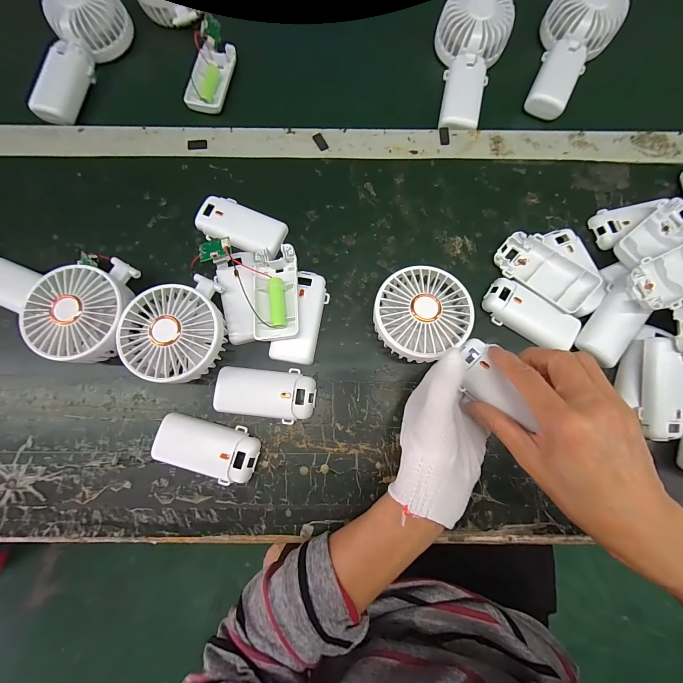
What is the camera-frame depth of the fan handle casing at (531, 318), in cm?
30.6
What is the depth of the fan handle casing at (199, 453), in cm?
27.8
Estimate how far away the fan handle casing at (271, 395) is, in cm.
28.7
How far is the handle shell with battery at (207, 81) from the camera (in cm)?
37.9
